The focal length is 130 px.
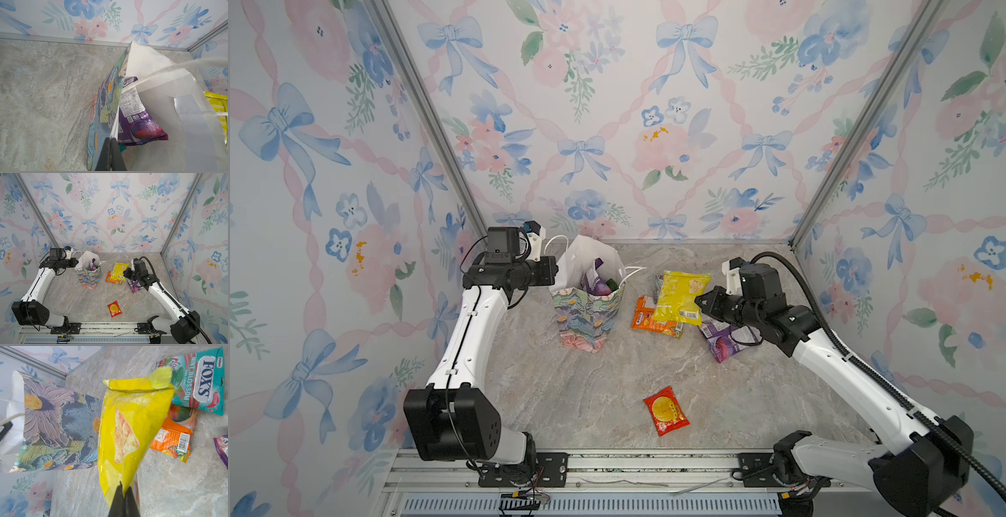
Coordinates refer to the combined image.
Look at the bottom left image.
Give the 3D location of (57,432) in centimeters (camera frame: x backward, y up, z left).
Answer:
(-24.5, 0.0, 10.3)

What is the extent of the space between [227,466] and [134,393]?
0.716 feet

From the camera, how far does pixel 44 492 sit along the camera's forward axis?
2.418 feet

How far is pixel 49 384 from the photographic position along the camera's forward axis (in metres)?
0.261

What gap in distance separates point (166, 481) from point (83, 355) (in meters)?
0.642

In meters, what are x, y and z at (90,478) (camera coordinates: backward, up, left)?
(-0.494, -0.159, 0.085)

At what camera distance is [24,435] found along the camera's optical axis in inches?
8.17

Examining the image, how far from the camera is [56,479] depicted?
2.218 feet

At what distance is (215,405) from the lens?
8.67 inches

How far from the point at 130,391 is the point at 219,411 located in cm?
22.0

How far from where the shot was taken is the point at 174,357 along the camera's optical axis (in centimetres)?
28.0

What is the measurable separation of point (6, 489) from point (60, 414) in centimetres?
58.9

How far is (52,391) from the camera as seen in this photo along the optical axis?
0.842 ft

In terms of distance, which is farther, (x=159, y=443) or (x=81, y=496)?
(x=81, y=496)

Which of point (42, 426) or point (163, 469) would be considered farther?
point (163, 469)

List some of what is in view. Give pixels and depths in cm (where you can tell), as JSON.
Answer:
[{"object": "teal packet", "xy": [202, 382], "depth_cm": 23.0}, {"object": "yellow packet", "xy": [129, 424]}]

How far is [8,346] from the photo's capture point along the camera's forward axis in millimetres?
617

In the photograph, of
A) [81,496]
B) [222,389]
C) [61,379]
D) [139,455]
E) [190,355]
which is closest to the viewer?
[139,455]
